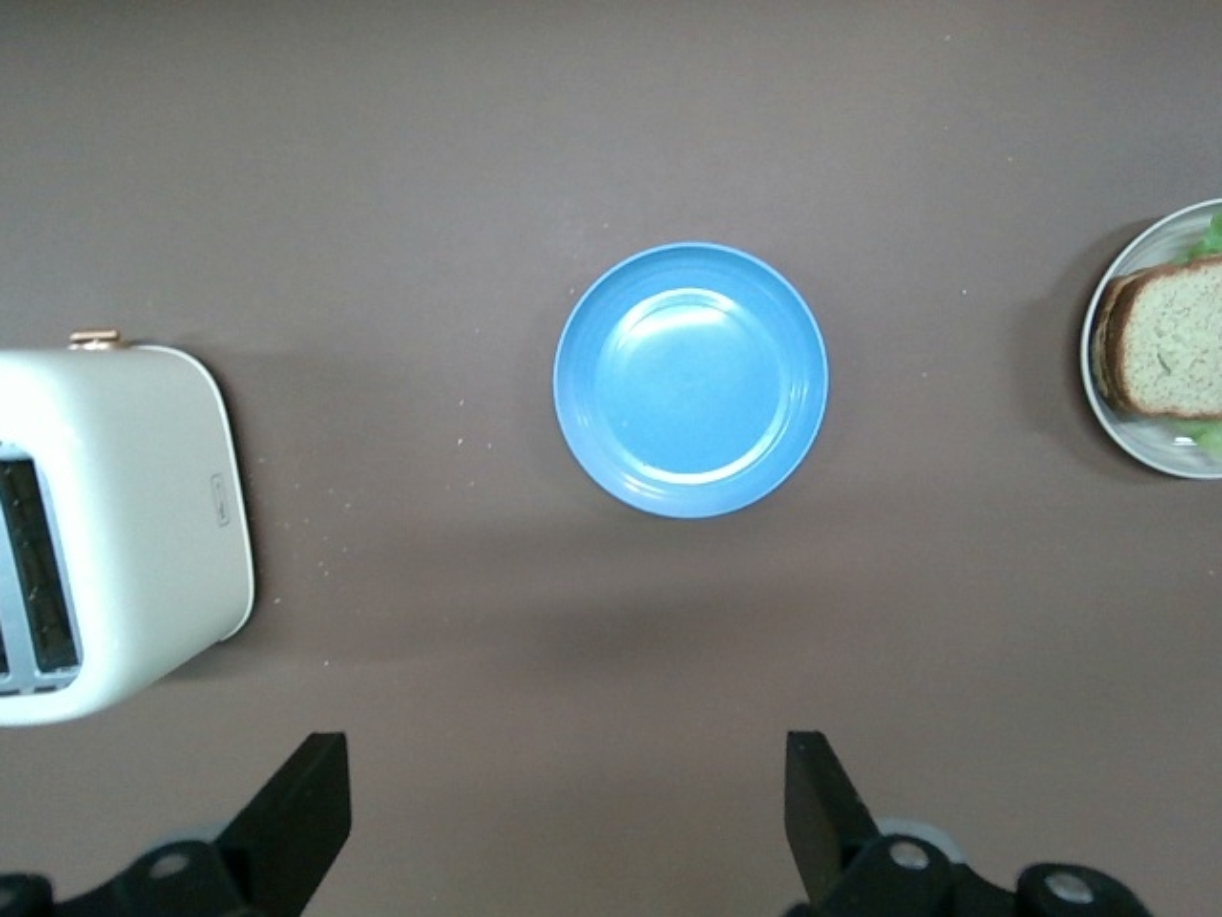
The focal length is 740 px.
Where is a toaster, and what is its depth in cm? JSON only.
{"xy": [125, 558], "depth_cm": 44.0}
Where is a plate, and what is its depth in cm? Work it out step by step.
Pixel: (690, 383)
Edges: (554, 380), (827, 380)
Apparent size = 827 - 554 = 273 px
True size ≈ 20.0 cm
Depth = focal length * true size / apparent size = 740 * 20.0 / 273 = 54.2 cm
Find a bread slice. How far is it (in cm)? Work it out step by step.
Pixel: (1156, 342)
Edges: (1157, 268), (1157, 415)
Apparent size = 415 - 268 = 147 px
True size ≈ 10.5 cm
Depth = focal length * true size / apparent size = 740 * 10.5 / 147 = 52.9 cm
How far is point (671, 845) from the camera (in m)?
0.62
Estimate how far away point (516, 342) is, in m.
0.56
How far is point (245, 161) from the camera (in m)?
0.55
